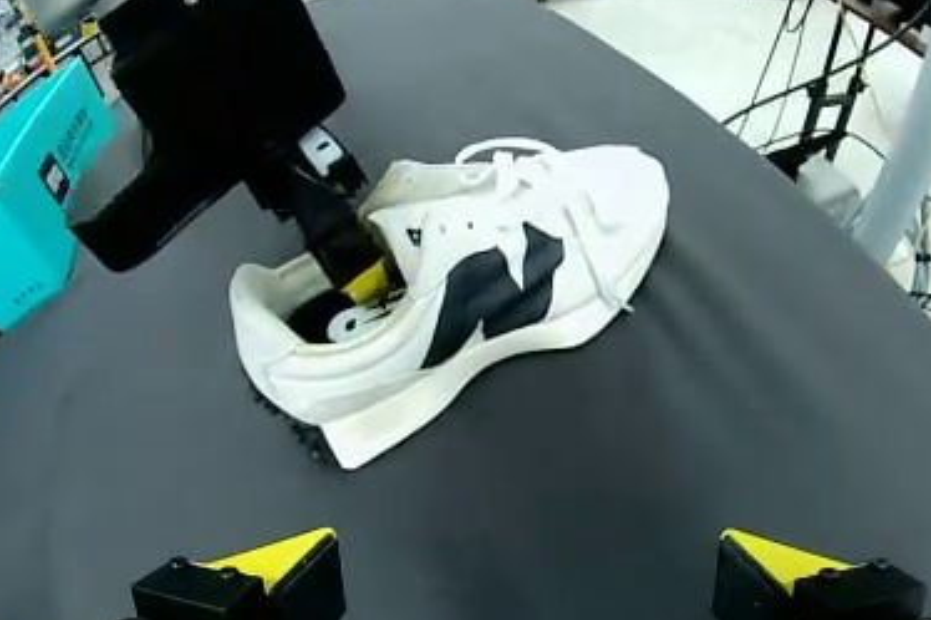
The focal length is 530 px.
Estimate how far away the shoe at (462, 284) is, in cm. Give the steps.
Real span ≈ 12.1 cm
Edge pixels: (396, 164), (501, 356)
Span in pixels = √((501 − 396)² + (356 − 164)²) = 219 px
Depth = focal length × real span / span in pixels = 530 × 12.1 / 219 = 29.3 cm
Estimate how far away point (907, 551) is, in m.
0.229
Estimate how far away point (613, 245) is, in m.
0.289
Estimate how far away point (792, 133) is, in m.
1.670
